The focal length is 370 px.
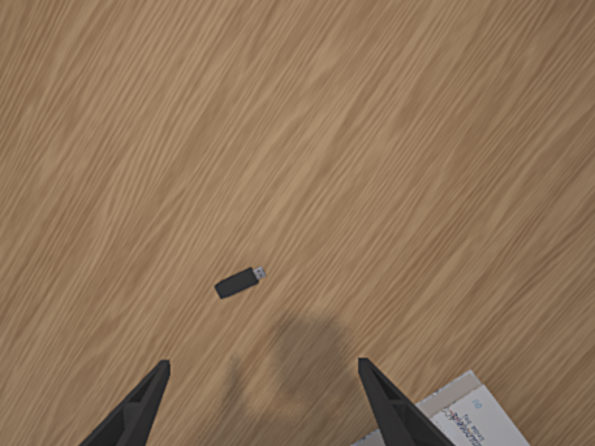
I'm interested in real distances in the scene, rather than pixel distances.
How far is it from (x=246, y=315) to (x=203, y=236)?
0.221 feet

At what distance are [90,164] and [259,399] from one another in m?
0.215

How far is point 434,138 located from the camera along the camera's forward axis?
0.841 feet

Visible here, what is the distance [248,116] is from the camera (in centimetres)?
24.3

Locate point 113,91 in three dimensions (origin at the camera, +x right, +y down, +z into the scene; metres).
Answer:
(-0.123, -0.087, 0.233)

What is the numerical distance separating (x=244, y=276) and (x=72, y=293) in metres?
0.129

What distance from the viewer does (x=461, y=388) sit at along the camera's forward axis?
11.37 inches

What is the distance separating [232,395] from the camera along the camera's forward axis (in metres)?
0.287

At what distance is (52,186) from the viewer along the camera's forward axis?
24.3cm

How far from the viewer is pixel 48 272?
10.05 inches

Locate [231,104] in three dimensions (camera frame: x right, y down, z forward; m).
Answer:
(-0.046, -0.079, 0.241)

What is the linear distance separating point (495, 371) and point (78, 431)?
32.6cm

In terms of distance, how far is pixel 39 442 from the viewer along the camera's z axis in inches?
11.19

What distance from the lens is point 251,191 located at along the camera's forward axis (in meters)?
0.254

